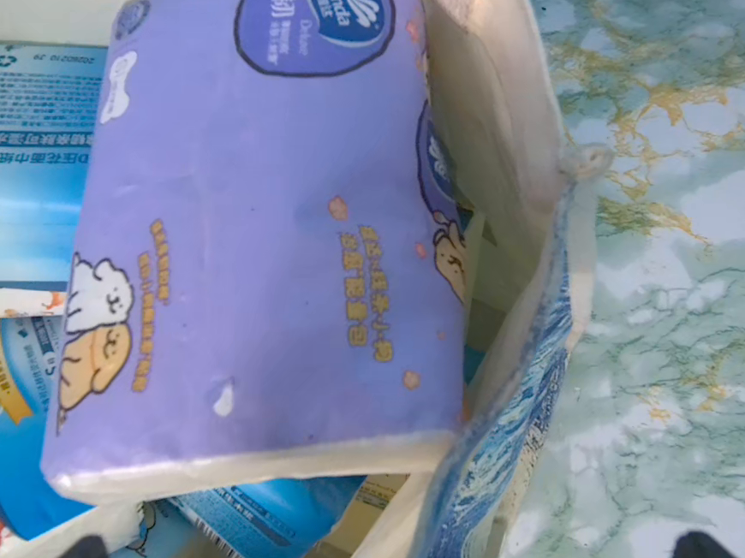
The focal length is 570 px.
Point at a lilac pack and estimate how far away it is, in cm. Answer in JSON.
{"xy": [267, 303], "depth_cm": 12.8}
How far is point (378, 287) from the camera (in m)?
0.13
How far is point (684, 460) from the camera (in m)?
0.37
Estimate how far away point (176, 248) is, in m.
0.14
